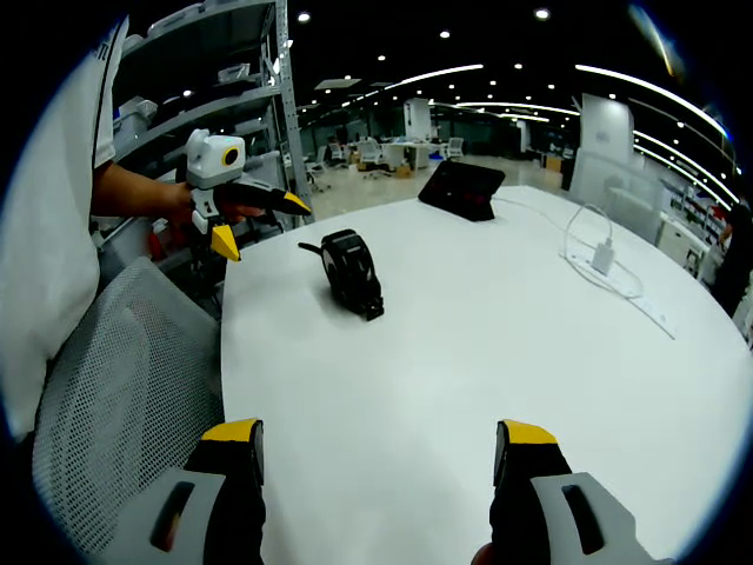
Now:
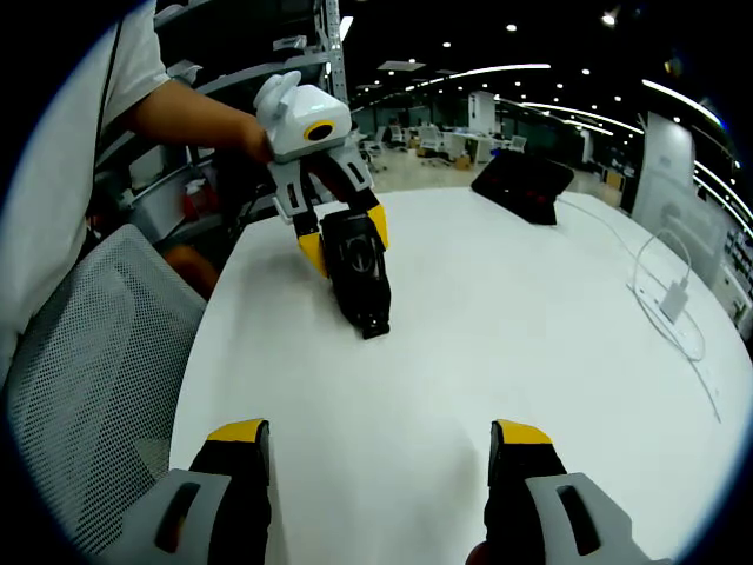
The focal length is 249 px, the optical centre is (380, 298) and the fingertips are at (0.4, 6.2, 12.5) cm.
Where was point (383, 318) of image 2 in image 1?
[378, 303]
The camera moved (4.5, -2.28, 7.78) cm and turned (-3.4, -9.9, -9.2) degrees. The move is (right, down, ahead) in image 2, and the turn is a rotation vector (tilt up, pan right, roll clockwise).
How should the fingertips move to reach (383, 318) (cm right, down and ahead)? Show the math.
Same point in image 1: (378, 303)
Lens distortion: small
Without the rotation = (378, 303) rotated by (3.4, 9.9, 9.2) degrees = (422, 291)
Shift in x = 422 − 383 = 39 px
Pixels from centre = 422 − 380 = 42 px
Depth = (focal length × move right − pixels from centre × move ahead) / shift = (249 × 4.5 − 42 × 7.78) / 39 = (1120.5 − 326.76) / 39 = 793.74 / 39 = 20.4 cm
Right of the camera = (x − centre x) × depth / focal length = (383 − 380) × 20.4 / 249 = 0.2 cm
Down from the camera = (y − centre y) × depth / focal length = (318 − 298) × 20.4 / 249 = 1.6 cm
From the fingertips = (right, down, depth) − fingertips = (0.2, 1.6, 20.4) − (0.4, 6.2, 12.5) = (-0.2, -4.6, 7.9) cm
Is that point where the fingertips would close? no
